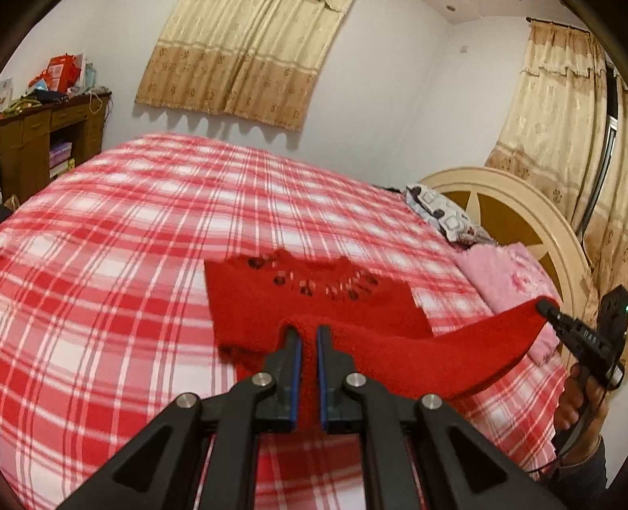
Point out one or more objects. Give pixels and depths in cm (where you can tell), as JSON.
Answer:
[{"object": "round headboard", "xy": [517, 205]}, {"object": "red plaid bed", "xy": [136, 236], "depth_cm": 31.8}, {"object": "small red knitted sweater", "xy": [317, 305], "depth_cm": 34.4}]

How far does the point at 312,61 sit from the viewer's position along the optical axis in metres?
1.393

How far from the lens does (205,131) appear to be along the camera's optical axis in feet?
5.095

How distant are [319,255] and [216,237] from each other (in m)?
0.197

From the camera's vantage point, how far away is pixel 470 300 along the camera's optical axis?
586 millimetres

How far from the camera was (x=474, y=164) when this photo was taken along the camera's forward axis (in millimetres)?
1320

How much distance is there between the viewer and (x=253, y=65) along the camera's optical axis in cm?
132.1

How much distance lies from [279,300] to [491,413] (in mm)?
413

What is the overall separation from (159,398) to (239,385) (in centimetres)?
17.3

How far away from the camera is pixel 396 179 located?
209.4 centimetres

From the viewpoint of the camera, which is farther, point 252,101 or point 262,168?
point 252,101

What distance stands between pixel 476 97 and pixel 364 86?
2.968ft

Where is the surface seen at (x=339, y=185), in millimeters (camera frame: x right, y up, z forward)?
(109, 302, 1034)

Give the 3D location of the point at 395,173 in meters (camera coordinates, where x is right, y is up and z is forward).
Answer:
(0.741, 0.756, 2.076)

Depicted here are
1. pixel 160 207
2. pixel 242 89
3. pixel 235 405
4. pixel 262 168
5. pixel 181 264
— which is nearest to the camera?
pixel 235 405

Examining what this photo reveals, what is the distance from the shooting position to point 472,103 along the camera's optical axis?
130.0cm

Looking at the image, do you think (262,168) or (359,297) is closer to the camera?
(359,297)

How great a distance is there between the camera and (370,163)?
200.8 centimetres
